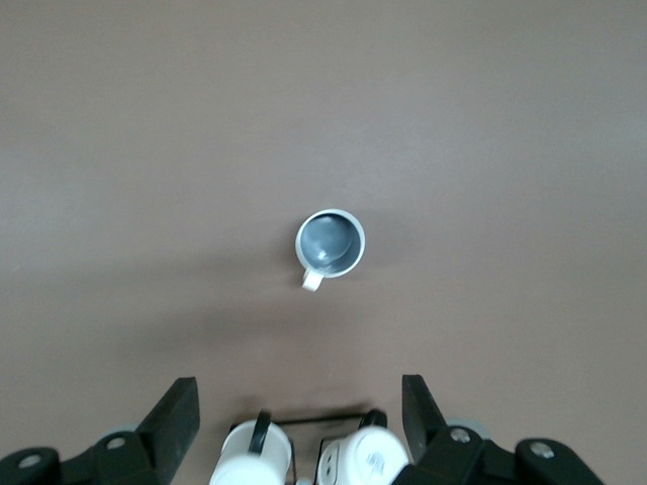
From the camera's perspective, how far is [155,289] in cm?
57.5

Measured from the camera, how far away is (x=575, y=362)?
2.019 feet

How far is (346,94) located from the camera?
21.93 inches

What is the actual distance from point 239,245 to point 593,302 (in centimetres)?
55.5

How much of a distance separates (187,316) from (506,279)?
19.15 inches

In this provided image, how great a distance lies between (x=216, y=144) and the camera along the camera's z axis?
1.827 ft

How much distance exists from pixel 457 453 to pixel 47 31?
0.690 m

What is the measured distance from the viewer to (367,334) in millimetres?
597

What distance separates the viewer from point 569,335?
2.002 feet

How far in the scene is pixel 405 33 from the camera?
0.551m

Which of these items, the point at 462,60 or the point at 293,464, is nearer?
the point at 462,60

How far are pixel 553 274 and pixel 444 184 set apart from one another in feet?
0.730

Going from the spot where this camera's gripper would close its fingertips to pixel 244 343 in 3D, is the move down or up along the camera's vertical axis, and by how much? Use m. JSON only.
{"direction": "down", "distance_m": 0.090}

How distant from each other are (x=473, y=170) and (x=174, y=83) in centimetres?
44.7

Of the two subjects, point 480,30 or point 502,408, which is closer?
point 480,30

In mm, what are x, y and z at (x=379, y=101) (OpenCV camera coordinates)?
(77, -205, 560)

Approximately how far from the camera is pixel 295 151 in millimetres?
563

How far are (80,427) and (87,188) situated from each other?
0.364m

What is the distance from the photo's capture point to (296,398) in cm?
60.1

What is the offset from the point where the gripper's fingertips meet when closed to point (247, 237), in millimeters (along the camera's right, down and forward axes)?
(-105, -69, 409)

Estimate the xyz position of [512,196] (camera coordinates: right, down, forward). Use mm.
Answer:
(278, -71, 583)

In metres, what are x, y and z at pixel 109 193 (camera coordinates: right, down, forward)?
(-0.310, -0.073, 0.557)

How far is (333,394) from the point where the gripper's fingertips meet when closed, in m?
0.473

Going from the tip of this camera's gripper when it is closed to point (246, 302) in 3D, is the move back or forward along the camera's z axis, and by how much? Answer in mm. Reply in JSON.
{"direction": "forward", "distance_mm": 419}

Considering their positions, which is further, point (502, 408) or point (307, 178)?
point (502, 408)
